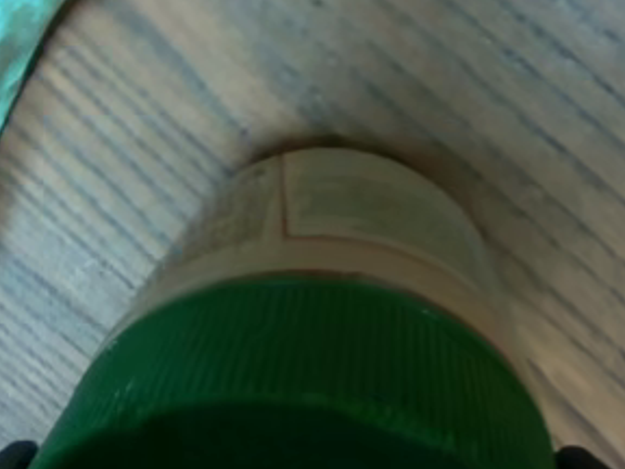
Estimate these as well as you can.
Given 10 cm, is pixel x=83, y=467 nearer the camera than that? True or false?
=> True
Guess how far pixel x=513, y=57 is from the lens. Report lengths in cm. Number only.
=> 13.1
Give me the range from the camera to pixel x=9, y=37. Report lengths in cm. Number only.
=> 11.8
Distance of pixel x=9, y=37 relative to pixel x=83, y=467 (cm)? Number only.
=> 8.1
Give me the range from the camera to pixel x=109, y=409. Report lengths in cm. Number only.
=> 6.8
